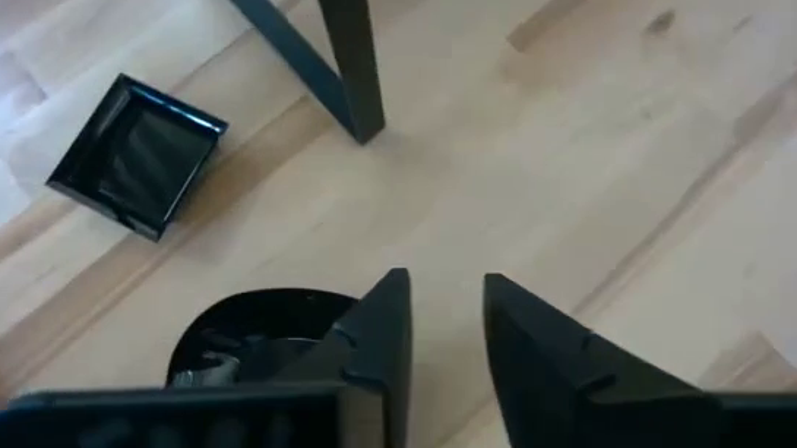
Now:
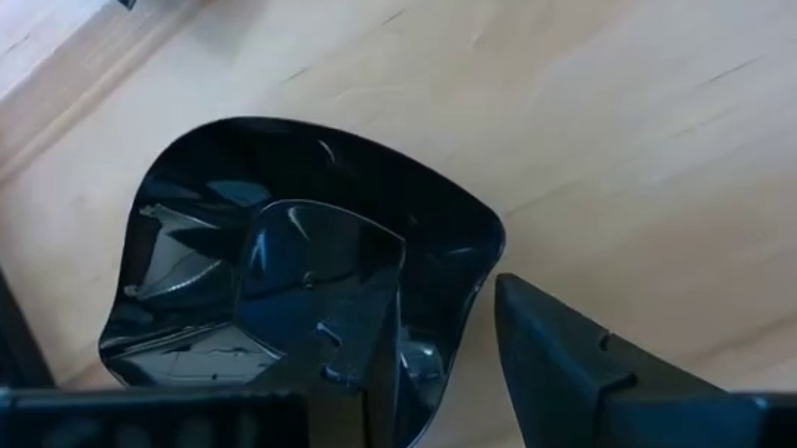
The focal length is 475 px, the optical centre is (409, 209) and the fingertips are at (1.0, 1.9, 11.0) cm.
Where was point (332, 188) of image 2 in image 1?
[307, 325]
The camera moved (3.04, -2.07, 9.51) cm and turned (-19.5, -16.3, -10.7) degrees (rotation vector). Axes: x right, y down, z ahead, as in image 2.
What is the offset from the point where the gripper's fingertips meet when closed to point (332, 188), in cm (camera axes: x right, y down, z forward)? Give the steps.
In image 1: (307, 325)
Lens distortion: small
Corrected for the turn = (307, 325) rotated by (19.5, 16.3, 10.7) degrees = (441, 153)
Parallax in x = 441 - 332 = 109 px
Pixels from centre = 441 - 409 = 32 px
Depth = (focal length · move right - pixels from centre · move ahead) / parallax = (475 · 3.04 - 32 · 9.51) / 109 = (1444 - 304.32) / 109 = 1139.68 / 109 = 10.5 cm
Right of the camera = (x - centre x) · depth / focal length = (332 - 409) · 10.5 / 475 = -1.7 cm
Down from the camera = (y - centre y) · depth / focal length = (188 - 209) · 10.5 / 475 = -0.5 cm
From the fingertips = (right, down, depth) - fingertips = (-1.7, -0.5, 10.5) - (1.0, 1.9, 11.0) = (-2.7, -2.4, -0.5) cm
Is that point where the fingertips would close? no
